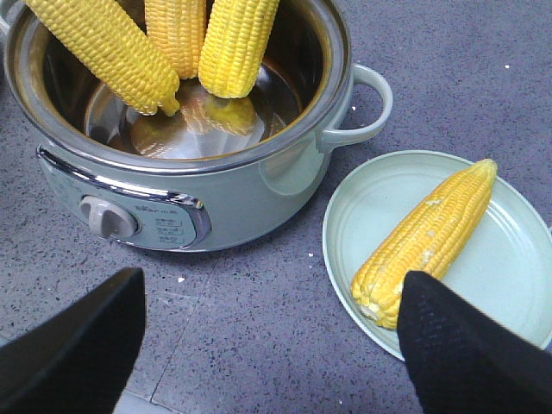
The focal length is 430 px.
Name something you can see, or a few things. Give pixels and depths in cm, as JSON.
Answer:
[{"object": "plated cob", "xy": [427, 237], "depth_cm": 33.2}]

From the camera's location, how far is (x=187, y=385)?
1.031 feet

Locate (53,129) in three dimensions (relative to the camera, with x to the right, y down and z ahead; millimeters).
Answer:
(-137, -38, 259)

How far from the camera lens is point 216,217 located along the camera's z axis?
11.38 inches

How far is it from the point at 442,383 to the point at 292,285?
0.266 metres

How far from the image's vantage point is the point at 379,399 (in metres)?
0.319

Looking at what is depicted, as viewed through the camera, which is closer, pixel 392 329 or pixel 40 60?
pixel 40 60

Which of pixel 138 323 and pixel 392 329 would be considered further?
pixel 392 329

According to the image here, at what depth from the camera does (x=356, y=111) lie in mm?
466

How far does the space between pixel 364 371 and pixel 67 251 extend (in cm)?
25.9

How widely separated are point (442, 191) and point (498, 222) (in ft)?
0.224

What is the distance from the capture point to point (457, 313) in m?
0.094

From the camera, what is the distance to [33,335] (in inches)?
3.15

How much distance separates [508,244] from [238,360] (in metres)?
0.250

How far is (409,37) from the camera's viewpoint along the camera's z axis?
0.537 m

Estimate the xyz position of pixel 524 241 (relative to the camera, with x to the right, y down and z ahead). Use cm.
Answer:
(21.2, 4.2, 37.3)

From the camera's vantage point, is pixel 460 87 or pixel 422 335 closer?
pixel 422 335

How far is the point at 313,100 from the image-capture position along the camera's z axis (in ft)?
0.975
